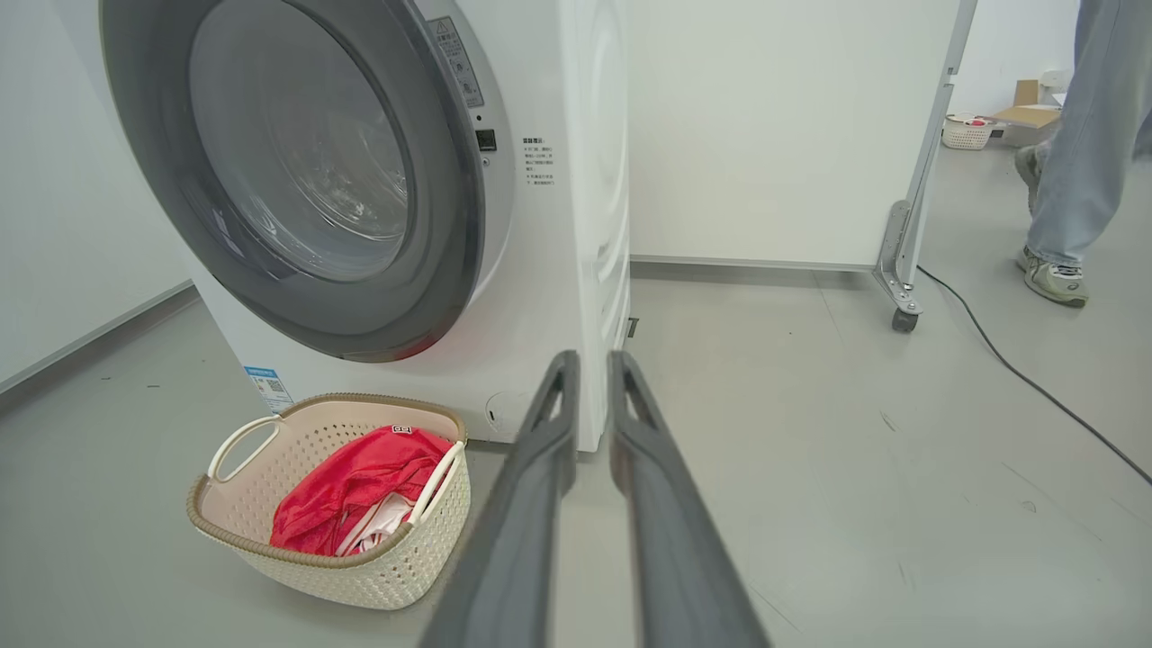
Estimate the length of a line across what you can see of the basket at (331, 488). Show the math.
Physical size: about 23.5 cm
Endpoints: (306, 592), (355, 395)
Size in pixels = sqrt((355 - 306)^2 + (592 - 395)^2) = 203 px
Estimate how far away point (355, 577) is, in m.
0.413
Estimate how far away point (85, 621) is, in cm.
48.5
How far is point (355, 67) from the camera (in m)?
0.440
